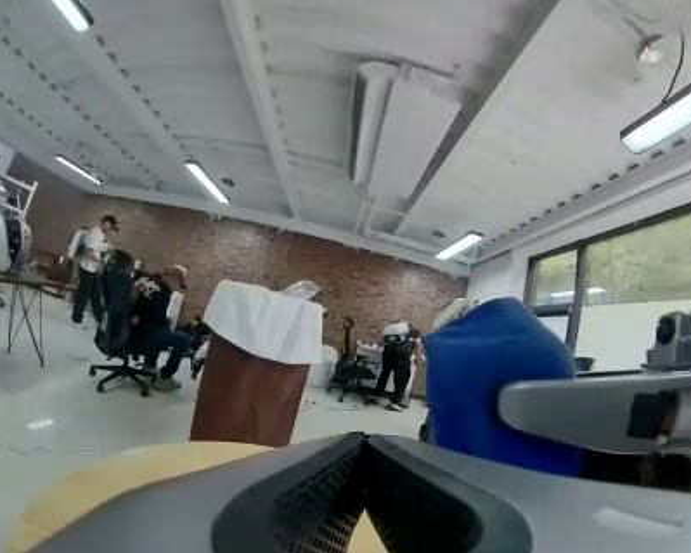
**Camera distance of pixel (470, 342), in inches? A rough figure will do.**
5 in

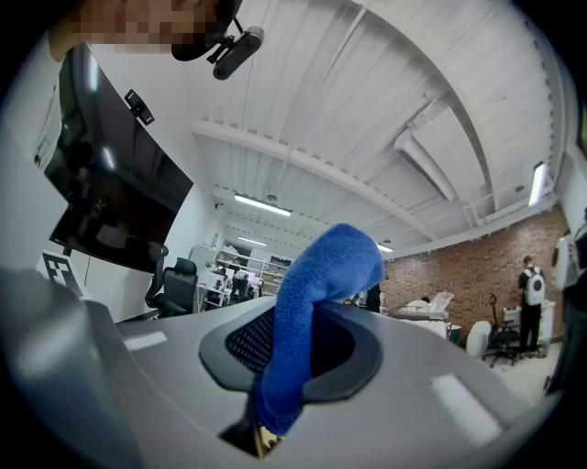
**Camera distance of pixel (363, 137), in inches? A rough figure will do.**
55 in

